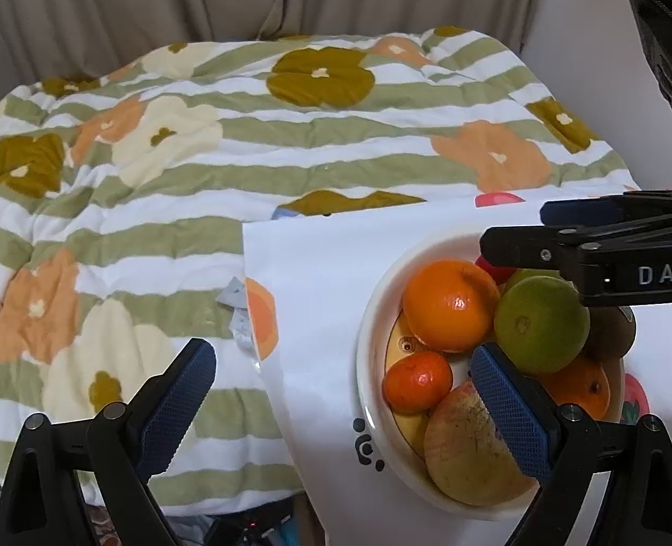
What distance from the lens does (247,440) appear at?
389 mm

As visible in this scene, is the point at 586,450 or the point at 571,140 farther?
the point at 571,140

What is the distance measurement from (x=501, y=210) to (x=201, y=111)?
0.629m

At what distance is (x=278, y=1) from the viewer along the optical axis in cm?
70.3

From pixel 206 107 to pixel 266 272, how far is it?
0.577 meters

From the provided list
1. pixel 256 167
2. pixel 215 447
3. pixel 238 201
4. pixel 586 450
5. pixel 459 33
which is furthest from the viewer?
pixel 459 33

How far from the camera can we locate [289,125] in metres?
0.609

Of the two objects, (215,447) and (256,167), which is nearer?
(215,447)

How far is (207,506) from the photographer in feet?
1.278

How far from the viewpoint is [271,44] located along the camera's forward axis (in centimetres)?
73.7

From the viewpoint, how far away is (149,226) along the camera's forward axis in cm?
48.7

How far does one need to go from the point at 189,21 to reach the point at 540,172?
1.120 meters

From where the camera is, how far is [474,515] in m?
0.124

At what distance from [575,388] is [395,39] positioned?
1.108 meters

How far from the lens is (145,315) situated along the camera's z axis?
1.356 ft

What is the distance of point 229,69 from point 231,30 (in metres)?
0.213

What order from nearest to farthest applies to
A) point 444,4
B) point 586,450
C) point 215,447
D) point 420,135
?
point 586,450 → point 215,447 → point 420,135 → point 444,4

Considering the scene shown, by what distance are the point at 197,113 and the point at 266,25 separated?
440 millimetres

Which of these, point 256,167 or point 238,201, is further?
point 256,167

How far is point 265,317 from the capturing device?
215mm

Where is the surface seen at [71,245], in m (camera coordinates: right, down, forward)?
(-0.480, -0.040, 0.451)

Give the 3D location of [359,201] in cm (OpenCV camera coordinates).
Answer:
(3.8, -11.7, 53.0)

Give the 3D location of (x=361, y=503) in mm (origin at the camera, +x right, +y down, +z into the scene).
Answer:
(14, 132, 153)
